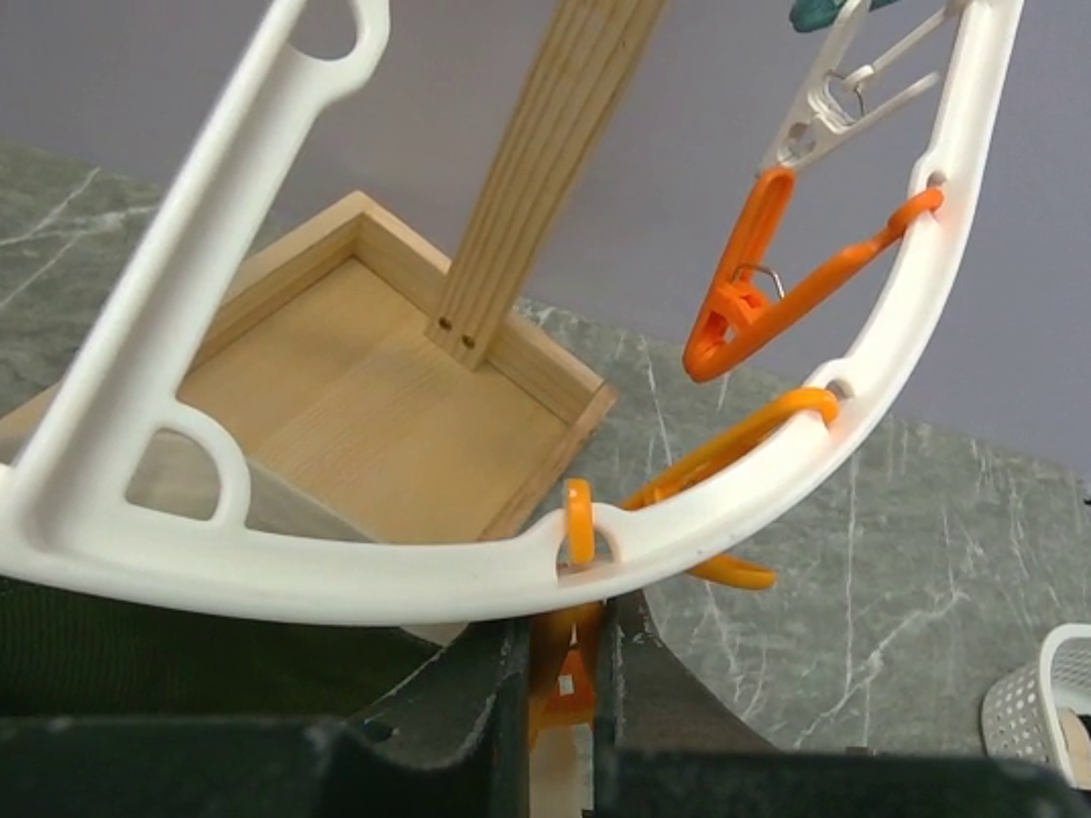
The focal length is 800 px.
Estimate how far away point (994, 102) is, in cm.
18.3
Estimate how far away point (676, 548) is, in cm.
12.4
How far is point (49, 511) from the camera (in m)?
0.090
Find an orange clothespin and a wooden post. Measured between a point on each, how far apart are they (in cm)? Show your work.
Orange clothespin: pixel (741, 320), depth: about 21.0 cm
Wooden post: pixel (597, 39), depth: about 38.3 cm
Difference across the image: about 17.9 cm
Depth difference = 38.3 - 21.0 = 17.3 cm
Straight-line distance = sqrt(difference across the image^2 + depth difference^2) = sqrt(17.9^2 + 17.3^2) = 24.9 cm
